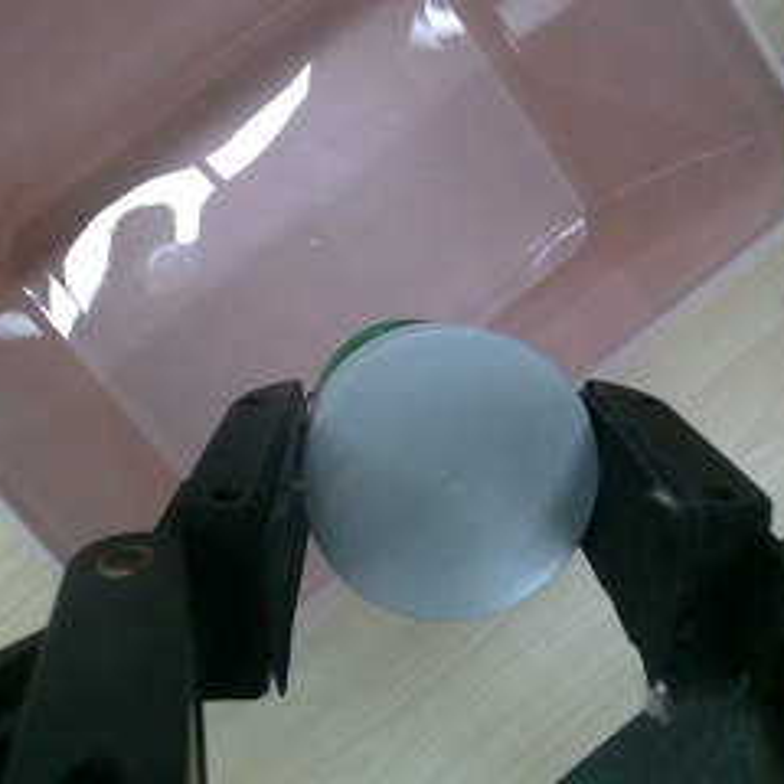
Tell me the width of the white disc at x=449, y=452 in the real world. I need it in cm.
4
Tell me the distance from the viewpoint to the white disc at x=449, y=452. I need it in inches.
3
